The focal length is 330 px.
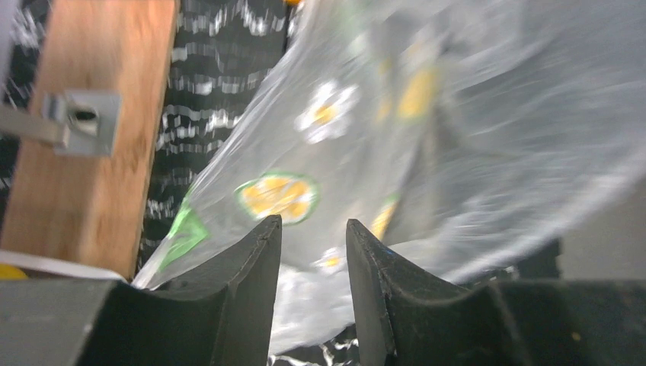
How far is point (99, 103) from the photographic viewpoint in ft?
1.642

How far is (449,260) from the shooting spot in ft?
1.324

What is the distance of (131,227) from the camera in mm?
471

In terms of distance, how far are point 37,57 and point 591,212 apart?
84.7 centimetres

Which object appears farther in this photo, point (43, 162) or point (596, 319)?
point (43, 162)

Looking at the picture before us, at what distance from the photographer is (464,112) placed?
42.9cm

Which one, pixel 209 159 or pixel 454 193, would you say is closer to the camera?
pixel 454 193

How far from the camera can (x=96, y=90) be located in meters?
0.507

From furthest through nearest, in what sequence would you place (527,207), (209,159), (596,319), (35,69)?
(35,69)
(209,159)
(527,207)
(596,319)

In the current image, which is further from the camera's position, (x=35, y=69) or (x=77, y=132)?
(x=35, y=69)

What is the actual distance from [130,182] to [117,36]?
0.240 metres

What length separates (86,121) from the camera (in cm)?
46.1

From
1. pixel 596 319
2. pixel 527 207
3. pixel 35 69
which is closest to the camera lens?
pixel 596 319

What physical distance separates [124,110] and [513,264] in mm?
586

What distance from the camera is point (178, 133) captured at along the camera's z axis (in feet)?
1.618

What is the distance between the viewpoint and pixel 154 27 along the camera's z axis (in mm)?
512

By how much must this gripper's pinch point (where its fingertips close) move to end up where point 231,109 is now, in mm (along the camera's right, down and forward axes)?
(-125, -131, 338)

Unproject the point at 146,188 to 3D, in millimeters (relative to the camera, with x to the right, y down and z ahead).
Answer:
(-251, 4, 483)

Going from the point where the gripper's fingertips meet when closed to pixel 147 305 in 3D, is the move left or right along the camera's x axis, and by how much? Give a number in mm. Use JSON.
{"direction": "left", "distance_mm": 19}

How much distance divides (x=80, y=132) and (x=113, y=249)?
18.3 centimetres

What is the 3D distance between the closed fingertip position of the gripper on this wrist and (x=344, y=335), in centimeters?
32.8

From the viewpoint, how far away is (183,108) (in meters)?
0.498

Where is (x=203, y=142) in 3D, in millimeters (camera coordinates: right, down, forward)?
(-169, -64, 486)

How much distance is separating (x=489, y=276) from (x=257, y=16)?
0.494 meters

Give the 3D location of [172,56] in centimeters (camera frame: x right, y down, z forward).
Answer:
(-22.6, -20.3, 51.2)

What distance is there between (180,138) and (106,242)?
0.183 metres

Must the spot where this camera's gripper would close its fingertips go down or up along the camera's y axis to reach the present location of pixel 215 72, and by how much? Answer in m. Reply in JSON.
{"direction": "up", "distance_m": 0.191}
